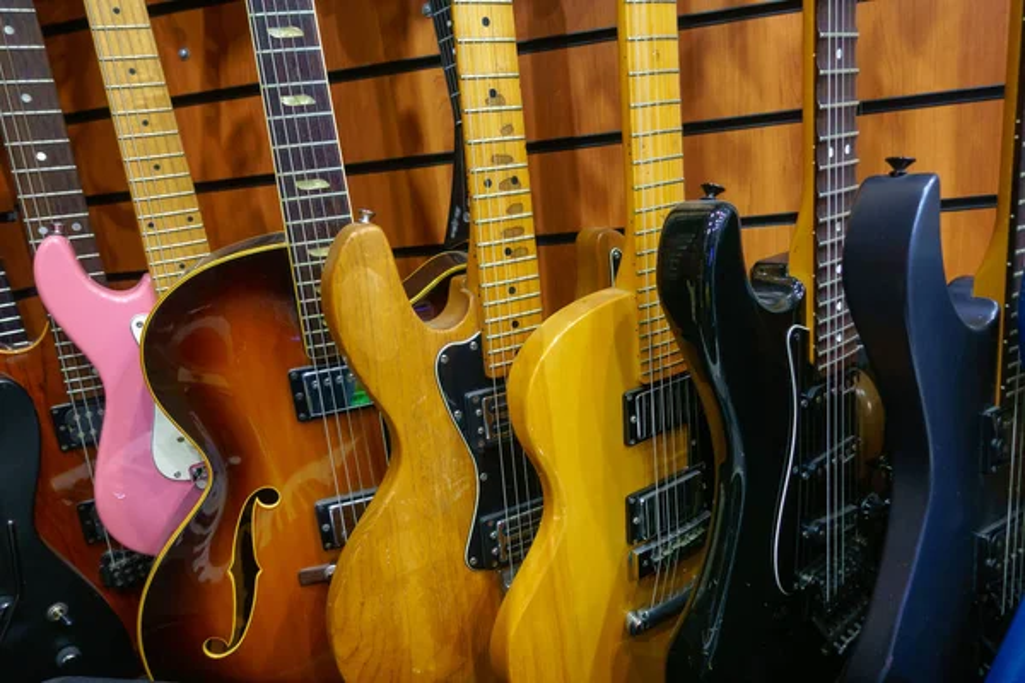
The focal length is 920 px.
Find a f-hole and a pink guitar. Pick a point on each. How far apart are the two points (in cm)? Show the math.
F-hole: pixel (243, 574), depth ~ 77.9 cm
Pink guitar: pixel (130, 407), depth ~ 85.9 cm
Difference across the image ~ 18.7 cm
Depth difference = 85.9 - 77.9 = 8.0 cm
Total distance = sqrt(difference across the image**2 + depth difference**2) = sqrt(18.7**2 + 8.0**2) = 20.3 cm
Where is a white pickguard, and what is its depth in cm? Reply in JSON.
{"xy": [168, 436], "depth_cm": 87.0}
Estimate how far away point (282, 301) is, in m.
0.771
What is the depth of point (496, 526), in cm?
76.9
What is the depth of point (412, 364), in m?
0.719
